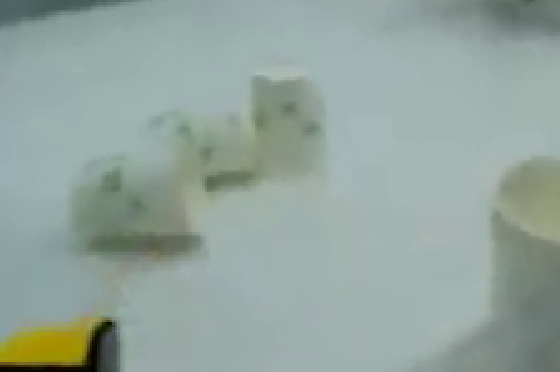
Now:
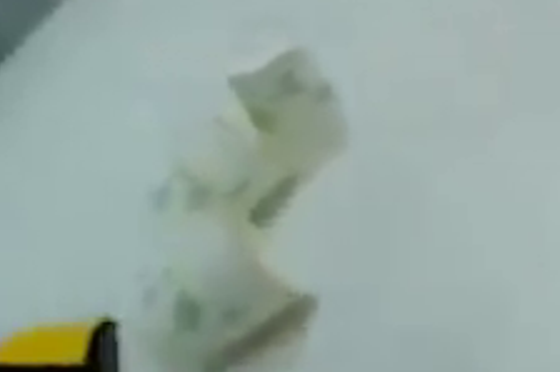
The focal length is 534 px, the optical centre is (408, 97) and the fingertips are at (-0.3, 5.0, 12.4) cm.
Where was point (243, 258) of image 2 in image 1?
[174, 187]
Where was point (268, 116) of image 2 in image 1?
[264, 120]
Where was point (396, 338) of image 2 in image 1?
[234, 301]
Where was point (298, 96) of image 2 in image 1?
[291, 119]
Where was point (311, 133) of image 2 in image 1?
[286, 152]
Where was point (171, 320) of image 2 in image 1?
[100, 183]
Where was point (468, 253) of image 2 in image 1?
[329, 283]
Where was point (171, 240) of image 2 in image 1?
[141, 146]
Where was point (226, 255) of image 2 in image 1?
[164, 166]
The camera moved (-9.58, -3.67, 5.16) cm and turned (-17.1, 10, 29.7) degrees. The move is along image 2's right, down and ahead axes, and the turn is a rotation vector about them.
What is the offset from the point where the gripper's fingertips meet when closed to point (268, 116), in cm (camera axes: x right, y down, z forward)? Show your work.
Same point in image 1: (264, 120)
Lens distortion: small
With the camera's turn undone = (264, 120) rotated by (17.1, -10, -29.7) degrees = (151, 61)
Disparity in x = 151 - 268 = -117 px
Pixels from centre = 151 - 408 = -257 px
Depth = (focal length * move right - pixels from centre * move ahead) / disparity = (534 * (-9.58) - (-257) * 5.16) / (-117) = (-5115.72 - (-1326.12)) / (-117) = -3789.6 / (-117) = 32.4 cm
Right of the camera ≈ -8.7 cm
Down from the camera ≈ 1.2 cm
Offset = (right, down, depth) - fingertips = (-8.7, 1.2, 32.4) - (-0.3, 5.0, 12.4) = (-8.4, -3.8, 20.0) cm
Between the fingers? no
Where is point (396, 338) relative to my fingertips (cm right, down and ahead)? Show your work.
Same point in image 1: (234, 301)
Lens distortion: significant, but it mostly cancels in the depth
With the camera's turn undone = (234, 301) rotated by (17.1, -10, -29.7) degrees = (232, 224)
Disparity in x = 232 - 396 = -164 px
Pixels from centre = 232 - 408 = -176 px
Depth = (focal length * move right - pixels from centre * move ahead) / disparity = (534 * (-9.58) - (-176) * 5.16) / (-164) = (-5115.72 - (-908.16)) / (-164) = -4207.56 / (-164) = 25.7 cm
Right of the camera ≈ -0.6 cm
Down from the camera ≈ 12.5 cm
Offset = (right, down, depth) - fingertips = (-0.6, 12.5, 25.7) - (-0.3, 5.0, 12.4) = (-0.3, 7.5, 13.3) cm
Between the fingers? no
